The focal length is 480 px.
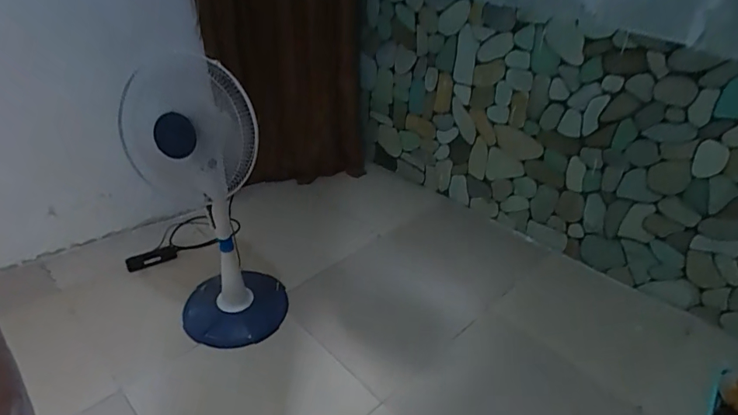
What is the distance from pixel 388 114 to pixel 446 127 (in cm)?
33.9

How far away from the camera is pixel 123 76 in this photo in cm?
132.8

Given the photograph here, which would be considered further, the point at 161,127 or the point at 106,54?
the point at 106,54

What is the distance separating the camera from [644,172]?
6.443 feet

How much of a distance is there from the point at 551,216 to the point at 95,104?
1955 millimetres

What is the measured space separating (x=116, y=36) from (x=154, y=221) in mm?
1059

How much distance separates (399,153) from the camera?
2.763 m

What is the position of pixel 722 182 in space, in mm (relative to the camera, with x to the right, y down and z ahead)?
(1281, -91, 1740)

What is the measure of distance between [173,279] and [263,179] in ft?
2.338

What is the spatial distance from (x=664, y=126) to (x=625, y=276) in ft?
2.267

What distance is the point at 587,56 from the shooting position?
2050 millimetres

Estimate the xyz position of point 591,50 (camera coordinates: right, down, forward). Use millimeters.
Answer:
(960, -676, 2074)

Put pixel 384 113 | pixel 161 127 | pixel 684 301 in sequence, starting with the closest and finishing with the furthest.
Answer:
pixel 161 127, pixel 684 301, pixel 384 113

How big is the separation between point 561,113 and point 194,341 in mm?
1805

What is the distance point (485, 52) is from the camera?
2265mm

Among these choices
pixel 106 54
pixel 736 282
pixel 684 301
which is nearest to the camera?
pixel 106 54

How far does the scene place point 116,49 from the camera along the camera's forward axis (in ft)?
4.415

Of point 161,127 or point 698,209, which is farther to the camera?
point 698,209

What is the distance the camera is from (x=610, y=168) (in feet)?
6.718

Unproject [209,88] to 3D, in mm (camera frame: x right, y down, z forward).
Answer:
(-423, -316, 1275)

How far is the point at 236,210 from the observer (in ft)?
7.902

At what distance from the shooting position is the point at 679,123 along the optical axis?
6.214ft
